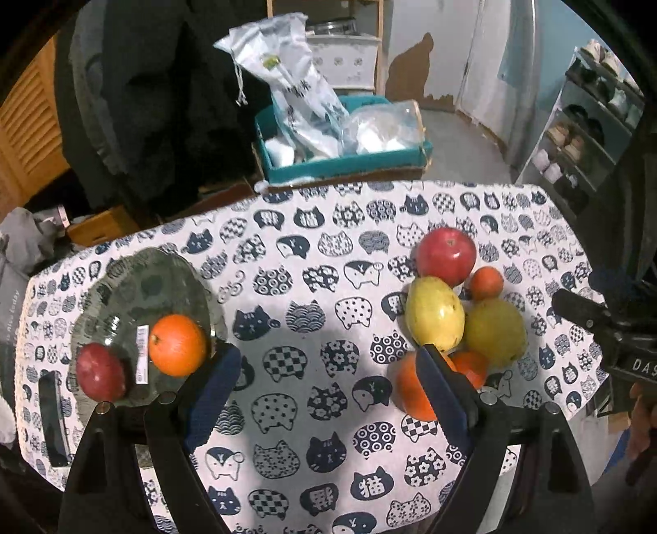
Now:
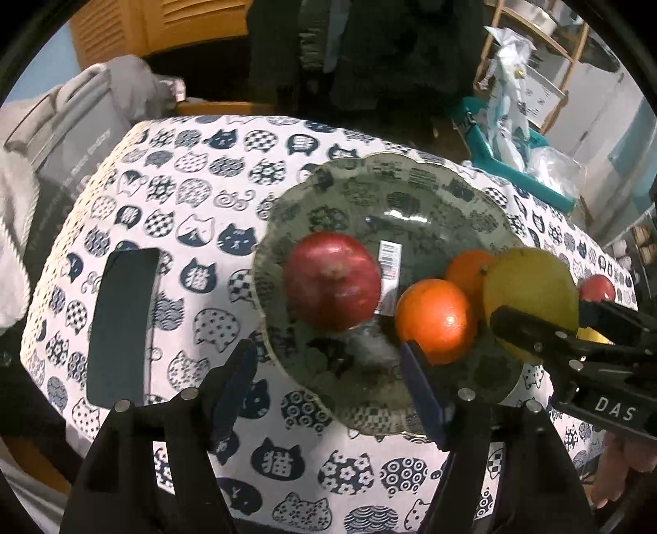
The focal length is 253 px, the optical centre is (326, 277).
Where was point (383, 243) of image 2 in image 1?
[138, 329]
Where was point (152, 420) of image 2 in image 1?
on the gripper
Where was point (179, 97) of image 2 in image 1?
[65, 224]
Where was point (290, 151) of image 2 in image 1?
[91, 278]
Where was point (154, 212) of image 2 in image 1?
[49, 347]
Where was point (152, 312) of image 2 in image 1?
[60, 408]
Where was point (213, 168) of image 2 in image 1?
[64, 307]
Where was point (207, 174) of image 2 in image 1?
[62, 313]
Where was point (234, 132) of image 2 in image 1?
[68, 274]
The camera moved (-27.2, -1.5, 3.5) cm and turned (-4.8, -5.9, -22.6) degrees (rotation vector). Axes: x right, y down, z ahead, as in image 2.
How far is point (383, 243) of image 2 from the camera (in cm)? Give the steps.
Match in image 1: (138, 329)
Lens distortion: too large to triangulate
Depth ≈ 24.2 cm
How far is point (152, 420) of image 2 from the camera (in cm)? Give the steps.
Match in image 1: it moves with the camera, so can't triangulate
Depth ≈ 6.0 cm
